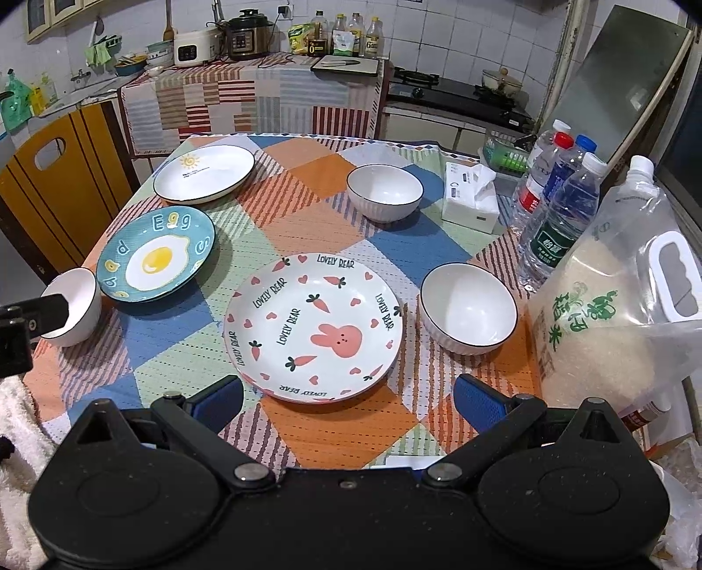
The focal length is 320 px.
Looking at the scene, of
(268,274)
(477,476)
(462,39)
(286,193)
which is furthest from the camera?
(462,39)

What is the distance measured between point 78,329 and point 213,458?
1.314 ft

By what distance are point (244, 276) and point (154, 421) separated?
1.179ft

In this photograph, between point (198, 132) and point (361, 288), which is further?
point (198, 132)

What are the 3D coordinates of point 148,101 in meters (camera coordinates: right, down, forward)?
(-0.976, -1.013, 1.166)

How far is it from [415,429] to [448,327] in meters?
0.13

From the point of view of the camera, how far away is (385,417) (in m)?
0.32

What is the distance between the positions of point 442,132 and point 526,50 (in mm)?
764

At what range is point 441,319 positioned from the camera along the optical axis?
0.38 metres

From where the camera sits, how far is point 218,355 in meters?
0.35

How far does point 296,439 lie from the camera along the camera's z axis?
30.2cm

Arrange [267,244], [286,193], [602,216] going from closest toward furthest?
[602,216]
[267,244]
[286,193]

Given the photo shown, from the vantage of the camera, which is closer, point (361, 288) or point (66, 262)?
point (361, 288)

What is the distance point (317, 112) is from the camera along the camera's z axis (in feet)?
4.05

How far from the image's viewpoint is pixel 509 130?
1184mm

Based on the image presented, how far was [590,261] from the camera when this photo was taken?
0.870ft

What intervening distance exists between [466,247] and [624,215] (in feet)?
0.87

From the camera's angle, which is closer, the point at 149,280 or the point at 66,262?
the point at 149,280

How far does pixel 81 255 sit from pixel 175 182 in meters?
0.33

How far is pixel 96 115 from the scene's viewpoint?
19.79 inches

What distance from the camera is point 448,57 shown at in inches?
49.35

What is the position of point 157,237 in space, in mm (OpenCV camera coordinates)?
(-304, -111, 459)

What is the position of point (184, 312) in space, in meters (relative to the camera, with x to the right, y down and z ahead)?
(-0.206, 0.007, 0.382)
